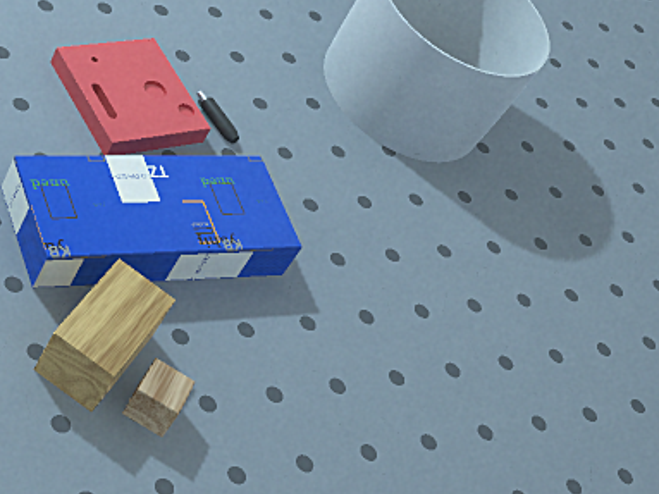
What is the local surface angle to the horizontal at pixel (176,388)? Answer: 0 deg.
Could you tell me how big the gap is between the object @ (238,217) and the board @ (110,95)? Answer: 1 inch.
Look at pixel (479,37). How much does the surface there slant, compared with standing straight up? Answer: 1 deg.
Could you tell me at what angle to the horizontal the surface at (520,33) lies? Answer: 90 deg.
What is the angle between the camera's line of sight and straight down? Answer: 48 deg.
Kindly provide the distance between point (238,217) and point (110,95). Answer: 6 inches.
